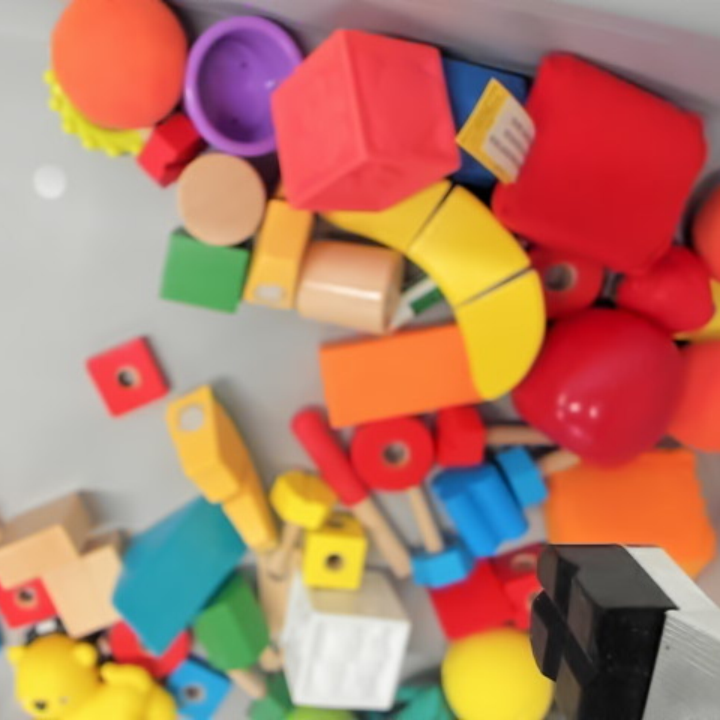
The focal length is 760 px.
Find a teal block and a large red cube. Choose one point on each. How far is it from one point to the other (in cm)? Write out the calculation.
Teal block: at (174, 569), depth ≈ 41.8 cm
Large red cube: at (363, 120), depth ≈ 30.2 cm
Difference across the image ≈ 22.8 cm
Depth difference = 41.8 − 30.2 = 11.6 cm
Total distance = √(difference across the image² + depth difference²) = √(22.8² + 11.6²) = 25.6 cm
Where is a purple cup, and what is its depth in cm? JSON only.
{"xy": [242, 83], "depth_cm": 38.0}
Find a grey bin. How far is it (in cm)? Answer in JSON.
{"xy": [45, 302], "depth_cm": 41.6}
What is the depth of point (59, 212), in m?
0.404
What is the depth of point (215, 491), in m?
0.399
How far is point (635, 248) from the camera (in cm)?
36.2
